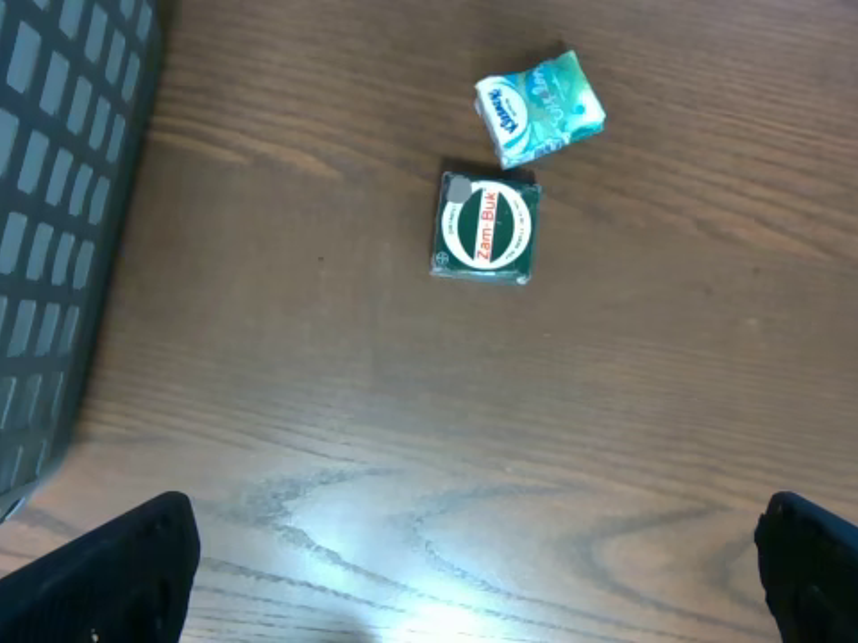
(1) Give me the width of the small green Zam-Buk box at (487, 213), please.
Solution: A grasp on the small green Zam-Buk box at (487, 213) requires a jaw opening of about 6.2cm.
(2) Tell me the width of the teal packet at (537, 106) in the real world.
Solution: The width across the teal packet at (537, 106) works out to 6.9cm.
